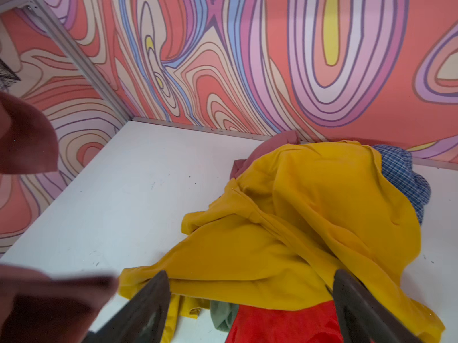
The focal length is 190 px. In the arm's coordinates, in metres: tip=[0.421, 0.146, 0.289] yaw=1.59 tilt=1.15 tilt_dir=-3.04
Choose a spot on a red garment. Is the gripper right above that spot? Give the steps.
Red garment: at (309, 325)
Going straight down, the gripper lands at: (276, 312)
Offset right in the picture: about 0.038 m
Offset up in the picture: about -0.012 m
Picture right, in the arm's axes = (cos(yaw), sin(yaw)) = (cos(1.59), sin(1.59)) = (-0.019, 1.000)
Picture up, in the arm's axes = (-sin(yaw), cos(yaw)) = (-1.000, -0.019)
Move = offset right * picture right + offset up * picture up = 0.038 * (-0.019, 1.000) + (-0.012) * (-1.000, -0.019) = (0.011, 0.038) m
Target = tip + move = (0.421, 0.146) + (0.011, 0.038) = (0.432, 0.184) m
Distance to move = sqrt(0.011^2 + 0.038^2) = 0.040 m
Lined up (within 0.02 m)? 0.040 >= 0.02, so no
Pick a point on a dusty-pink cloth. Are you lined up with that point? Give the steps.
Dusty-pink cloth: at (288, 137)
Going straight down, the gripper lands at: (276, 312)
Offset right in the picture: about 0.056 m
Offset up in the picture: about 0.293 m
Picture right, in the arm's axes = (cos(yaw), sin(yaw)) = (cos(1.59), sin(1.59)) = (-0.019, 1.000)
Picture up, in the arm's axes = (-sin(yaw), cos(yaw)) = (-1.000, -0.019)
Move = offset right * picture right + offset up * picture up = 0.056 * (-0.019, 1.000) + 0.293 * (-1.000, -0.019) = (-0.294, 0.050) m
Target = tip + move = (0.421, 0.146) + (-0.294, 0.050) = (0.127, 0.196) m
Distance to move = sqrt((-0.294)^2 + 0.050^2) = 0.298 m
Lined up (within 0.02 m)? 0.298 >= 0.02, so no
